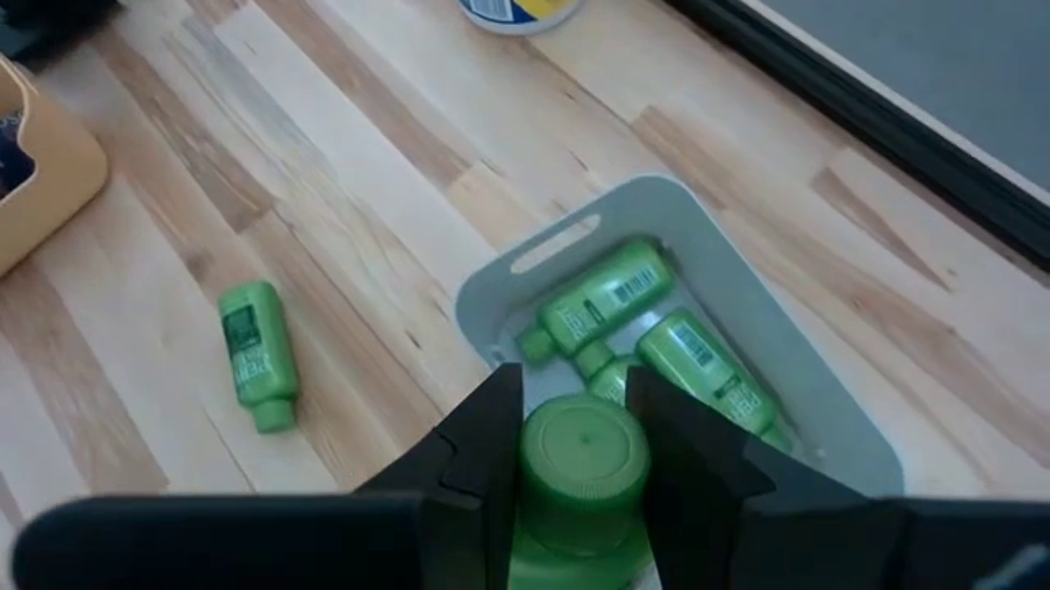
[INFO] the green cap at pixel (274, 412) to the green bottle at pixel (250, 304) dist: 0.07m
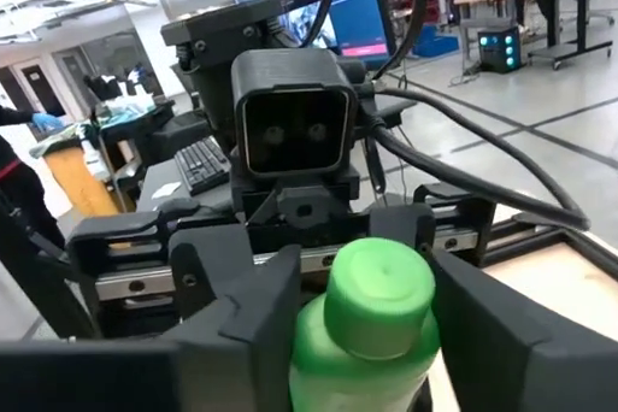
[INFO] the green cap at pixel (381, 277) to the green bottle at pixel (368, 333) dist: 0.01m
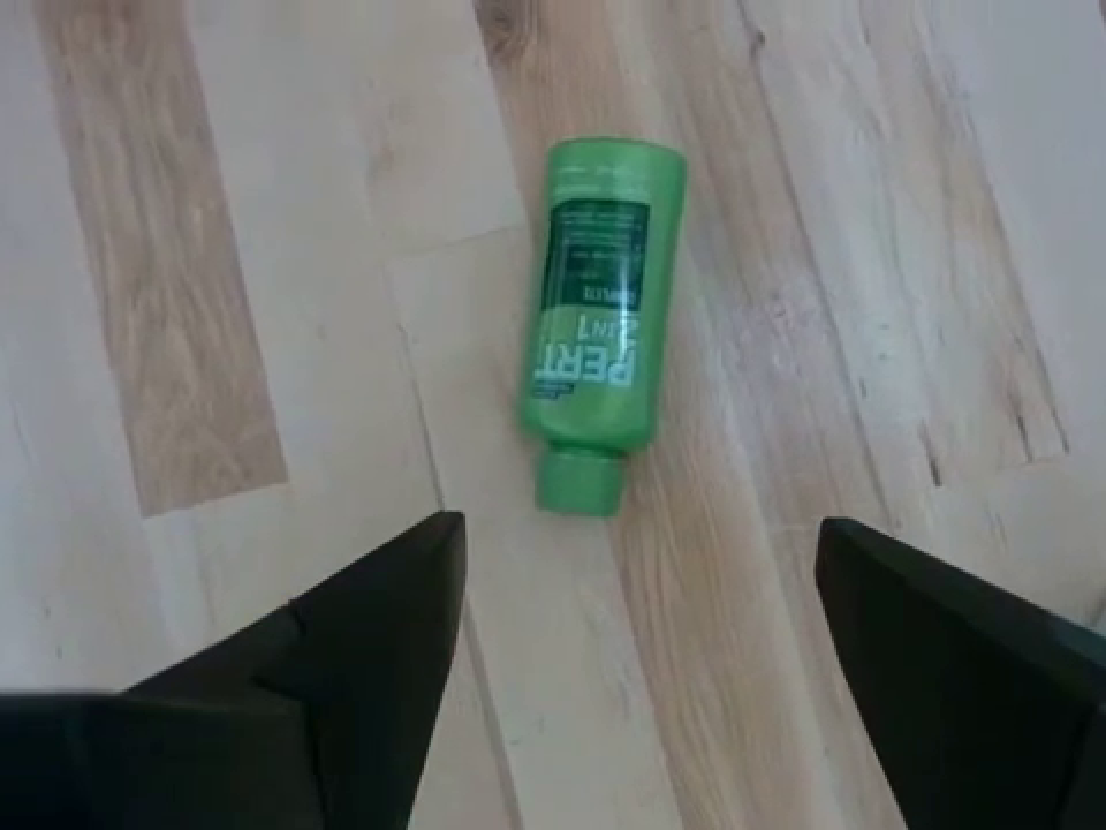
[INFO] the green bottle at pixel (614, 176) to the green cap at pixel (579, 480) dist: 0.08m
